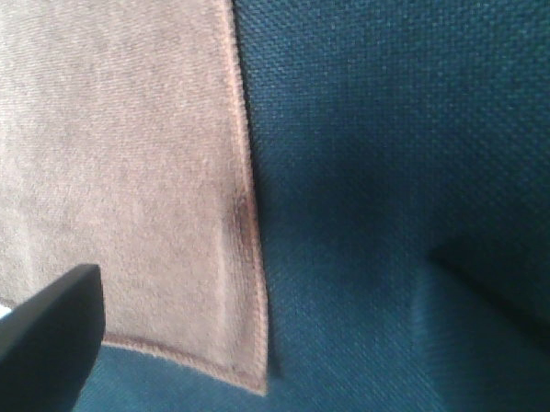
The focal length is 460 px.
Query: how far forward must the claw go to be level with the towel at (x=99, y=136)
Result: Looks like 6.8 cm.
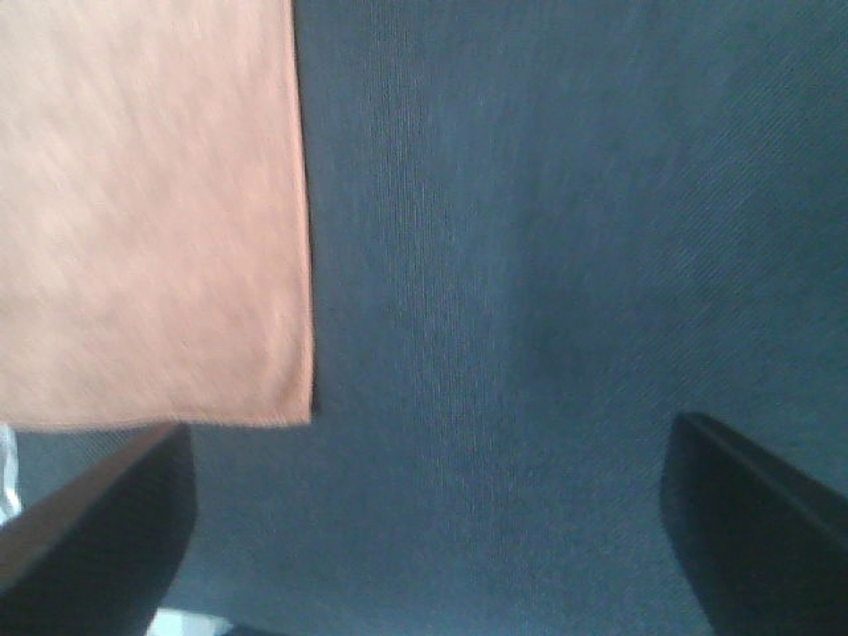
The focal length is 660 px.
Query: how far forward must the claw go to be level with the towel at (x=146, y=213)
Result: Looks like 20.0 cm.
